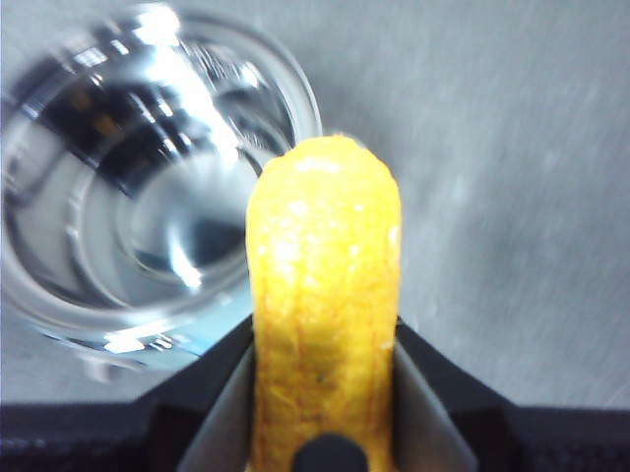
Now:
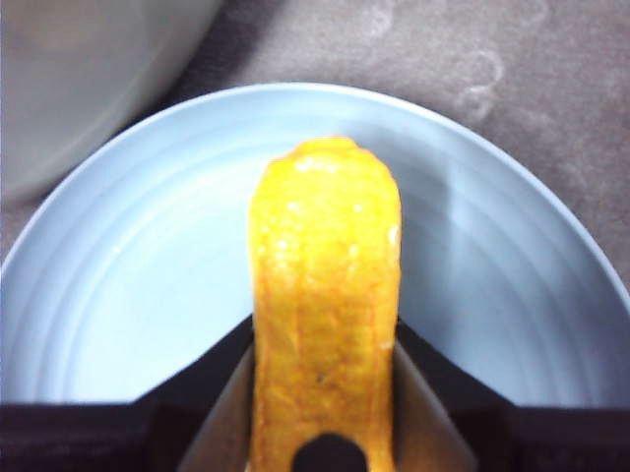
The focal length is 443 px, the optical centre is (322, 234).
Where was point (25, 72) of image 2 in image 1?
hidden
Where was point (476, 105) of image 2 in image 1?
hidden
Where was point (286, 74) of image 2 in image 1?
hidden
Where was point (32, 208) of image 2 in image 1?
hidden
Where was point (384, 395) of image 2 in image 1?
moved
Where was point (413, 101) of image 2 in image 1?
hidden
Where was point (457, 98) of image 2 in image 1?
hidden
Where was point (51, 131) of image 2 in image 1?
hidden
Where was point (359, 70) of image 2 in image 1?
hidden
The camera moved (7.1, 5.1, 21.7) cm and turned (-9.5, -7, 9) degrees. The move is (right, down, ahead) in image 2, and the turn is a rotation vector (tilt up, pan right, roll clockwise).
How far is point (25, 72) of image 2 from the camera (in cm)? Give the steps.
Same point in image 1: hidden, so can't triangulate
Estimated depth ≈ 10.8 cm
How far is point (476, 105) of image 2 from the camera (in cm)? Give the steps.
Same point in image 1: hidden, so can't triangulate
Estimated depth ≈ 14.3 cm
